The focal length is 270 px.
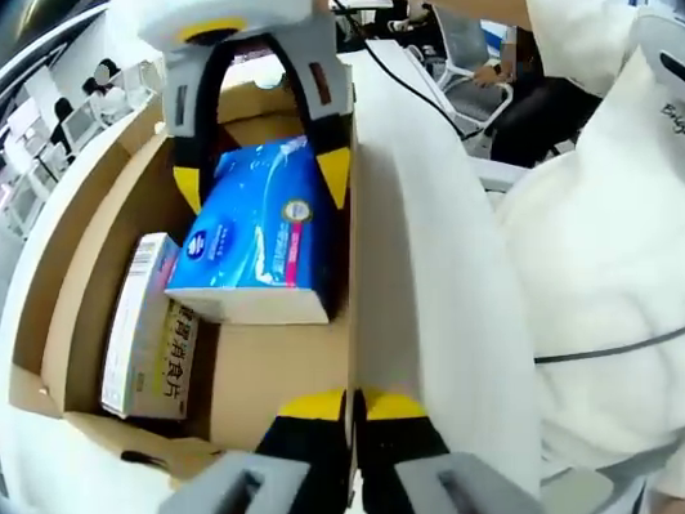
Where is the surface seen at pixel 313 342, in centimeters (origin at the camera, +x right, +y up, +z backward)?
(-1.9, -5.6, -17.5)

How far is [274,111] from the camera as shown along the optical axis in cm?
23.2

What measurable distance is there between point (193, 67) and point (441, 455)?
20.5 centimetres

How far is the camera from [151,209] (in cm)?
17.0

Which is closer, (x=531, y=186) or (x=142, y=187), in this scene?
(x=142, y=187)

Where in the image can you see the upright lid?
[354,268]

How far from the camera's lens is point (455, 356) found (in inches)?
6.40

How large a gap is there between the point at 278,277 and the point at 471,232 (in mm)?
167

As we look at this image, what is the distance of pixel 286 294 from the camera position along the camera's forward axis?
138 mm

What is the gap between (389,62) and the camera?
1.508 ft

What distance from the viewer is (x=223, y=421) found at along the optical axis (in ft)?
0.49

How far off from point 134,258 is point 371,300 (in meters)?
0.17

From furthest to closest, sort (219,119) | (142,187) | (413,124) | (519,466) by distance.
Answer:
(413,124)
(219,119)
(142,187)
(519,466)

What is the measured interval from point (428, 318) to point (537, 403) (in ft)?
0.38

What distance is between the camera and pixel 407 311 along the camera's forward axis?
0.605 feet

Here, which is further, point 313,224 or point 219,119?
point 219,119

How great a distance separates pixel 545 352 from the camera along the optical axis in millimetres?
155

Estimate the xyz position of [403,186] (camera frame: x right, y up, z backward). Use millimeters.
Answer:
(58, 68, -250)
